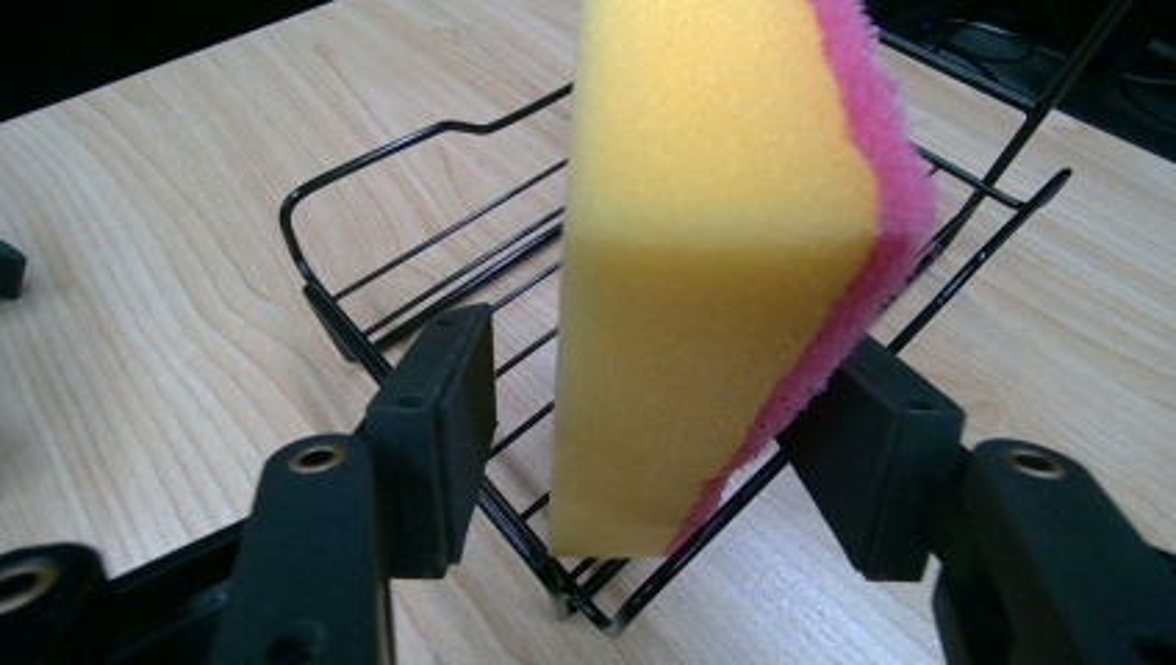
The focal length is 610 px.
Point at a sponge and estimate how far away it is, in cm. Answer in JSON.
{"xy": [722, 261], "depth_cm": 4.8}
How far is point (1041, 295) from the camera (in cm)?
22.0
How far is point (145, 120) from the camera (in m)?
0.284
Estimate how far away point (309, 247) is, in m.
0.236
